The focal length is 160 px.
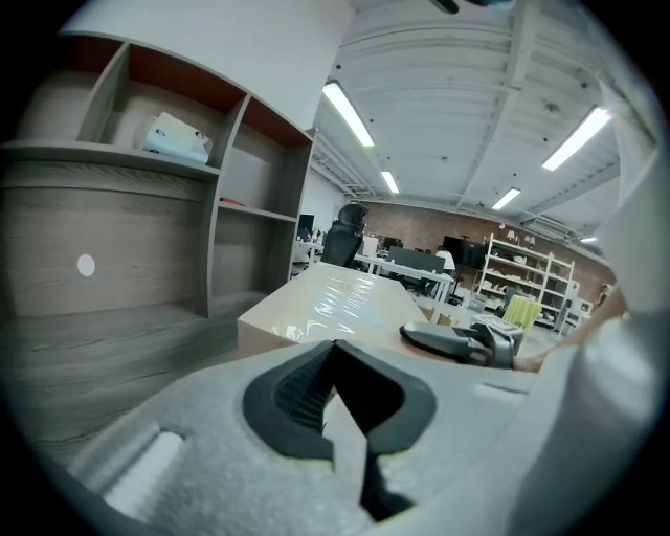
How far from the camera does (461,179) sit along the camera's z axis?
269.2 centimetres

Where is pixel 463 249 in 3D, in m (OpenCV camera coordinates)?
(3.476, -0.399, 3.655)

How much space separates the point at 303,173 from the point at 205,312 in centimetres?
48.5

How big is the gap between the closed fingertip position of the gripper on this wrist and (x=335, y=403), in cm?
14.9

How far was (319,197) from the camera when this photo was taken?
13.532ft

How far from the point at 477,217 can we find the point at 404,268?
3.714 meters

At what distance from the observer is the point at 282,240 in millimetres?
519

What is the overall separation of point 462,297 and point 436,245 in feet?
5.304

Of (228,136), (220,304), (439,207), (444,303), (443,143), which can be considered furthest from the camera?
(439,207)

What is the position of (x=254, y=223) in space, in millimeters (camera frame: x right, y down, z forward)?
(-272, -137, 488)

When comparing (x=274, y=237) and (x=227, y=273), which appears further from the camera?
(x=274, y=237)

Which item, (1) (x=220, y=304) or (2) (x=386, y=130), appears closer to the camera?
(1) (x=220, y=304)

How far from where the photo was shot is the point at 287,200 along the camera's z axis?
49.8cm

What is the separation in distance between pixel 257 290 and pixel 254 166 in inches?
16.86

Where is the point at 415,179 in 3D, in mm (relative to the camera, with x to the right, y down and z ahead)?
(1968, -2120, 3447)

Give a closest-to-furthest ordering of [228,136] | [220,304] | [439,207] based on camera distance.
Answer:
[228,136] < [220,304] < [439,207]

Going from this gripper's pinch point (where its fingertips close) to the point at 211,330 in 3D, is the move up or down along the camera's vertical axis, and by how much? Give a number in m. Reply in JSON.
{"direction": "down", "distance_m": 0.093}

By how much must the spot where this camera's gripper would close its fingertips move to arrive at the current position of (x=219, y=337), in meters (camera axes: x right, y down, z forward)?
(-0.253, 0.101, 0.161)

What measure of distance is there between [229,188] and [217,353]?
0.427 metres

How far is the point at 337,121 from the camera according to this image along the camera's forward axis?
2.013 m

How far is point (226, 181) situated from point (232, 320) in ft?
1.258

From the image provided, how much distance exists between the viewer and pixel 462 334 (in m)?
0.147

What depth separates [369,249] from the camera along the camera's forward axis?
2460 mm

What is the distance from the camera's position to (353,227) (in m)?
1.117

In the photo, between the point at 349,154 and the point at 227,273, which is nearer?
the point at 227,273

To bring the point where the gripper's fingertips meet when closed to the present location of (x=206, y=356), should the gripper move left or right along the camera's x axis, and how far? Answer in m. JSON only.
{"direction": "left", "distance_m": 0.242}

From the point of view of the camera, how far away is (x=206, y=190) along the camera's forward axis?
0.301 m
